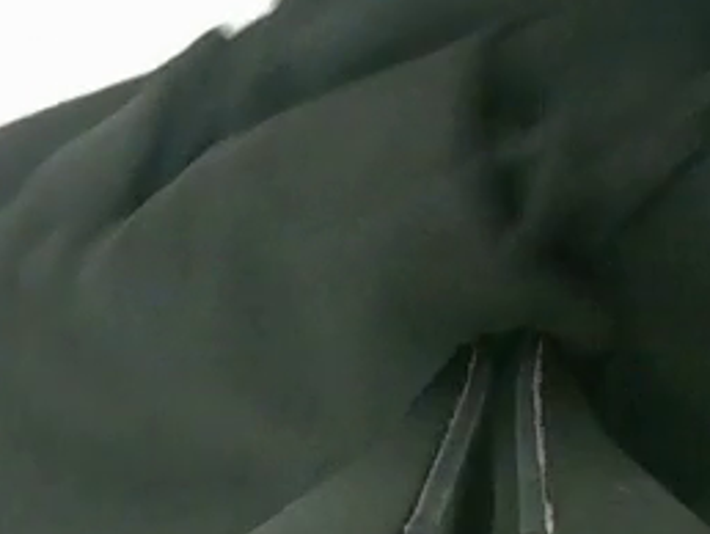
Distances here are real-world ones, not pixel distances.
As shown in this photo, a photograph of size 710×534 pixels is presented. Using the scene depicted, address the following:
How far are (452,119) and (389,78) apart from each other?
15 millimetres

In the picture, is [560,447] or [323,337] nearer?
[560,447]

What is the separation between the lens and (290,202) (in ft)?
0.60

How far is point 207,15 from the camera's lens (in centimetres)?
22.9

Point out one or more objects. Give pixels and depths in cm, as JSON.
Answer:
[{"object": "trousers", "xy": [350, 273], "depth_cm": 17.1}]

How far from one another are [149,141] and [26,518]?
0.243 ft

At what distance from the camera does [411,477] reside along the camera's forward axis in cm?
9.7

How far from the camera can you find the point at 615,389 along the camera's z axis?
150mm

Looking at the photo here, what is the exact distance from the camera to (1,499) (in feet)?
0.73

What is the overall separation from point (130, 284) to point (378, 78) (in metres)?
0.06

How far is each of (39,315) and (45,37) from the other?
0.08 meters

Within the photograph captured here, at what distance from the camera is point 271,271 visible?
184mm

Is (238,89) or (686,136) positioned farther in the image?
(238,89)

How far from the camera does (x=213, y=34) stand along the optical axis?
210 millimetres

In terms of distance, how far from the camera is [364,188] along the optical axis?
0.566 feet

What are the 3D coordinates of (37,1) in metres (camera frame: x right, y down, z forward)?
(-0.072, -0.062, 0.262)

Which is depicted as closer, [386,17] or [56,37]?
[386,17]

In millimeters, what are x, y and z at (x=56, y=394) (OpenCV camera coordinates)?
(-54, 23, 215)
